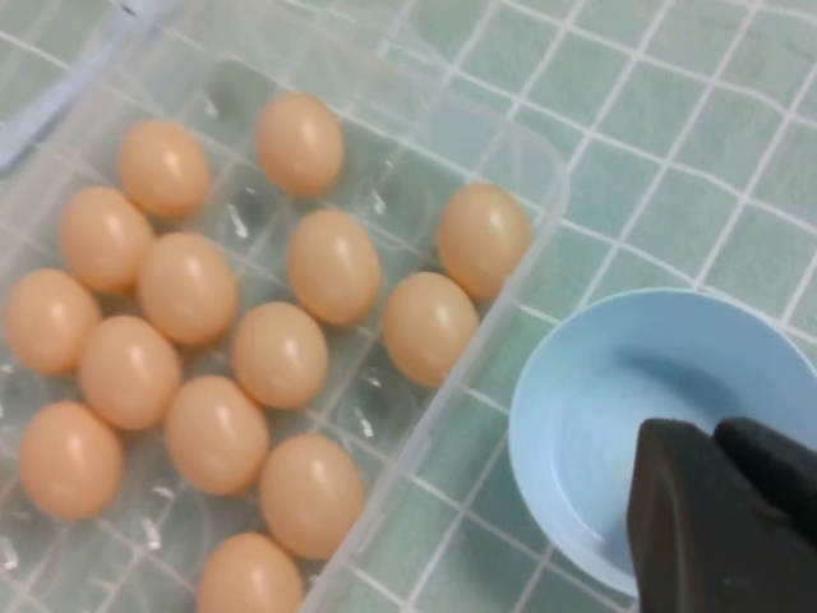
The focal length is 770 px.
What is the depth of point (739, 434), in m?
0.109
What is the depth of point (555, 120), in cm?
39.1
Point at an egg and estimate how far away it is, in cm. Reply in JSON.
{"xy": [310, 485], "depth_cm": 31.6}
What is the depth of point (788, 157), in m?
0.359
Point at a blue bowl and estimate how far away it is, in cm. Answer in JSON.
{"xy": [673, 354], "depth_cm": 33.2}
